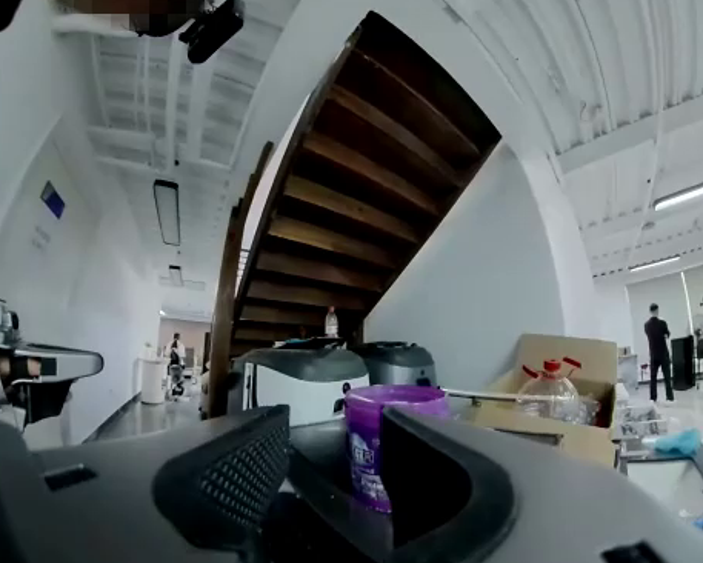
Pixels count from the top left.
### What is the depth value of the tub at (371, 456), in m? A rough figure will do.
about 0.3 meters

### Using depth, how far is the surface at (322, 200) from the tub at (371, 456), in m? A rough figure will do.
about 1.3 meters

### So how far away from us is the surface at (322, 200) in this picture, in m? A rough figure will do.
about 1.4 meters

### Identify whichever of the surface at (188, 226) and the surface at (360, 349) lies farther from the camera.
the surface at (188, 226)

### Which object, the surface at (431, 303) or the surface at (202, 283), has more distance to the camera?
the surface at (202, 283)

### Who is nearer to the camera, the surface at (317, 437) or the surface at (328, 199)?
the surface at (317, 437)

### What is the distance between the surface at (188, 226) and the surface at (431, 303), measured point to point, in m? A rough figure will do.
about 2.9 meters

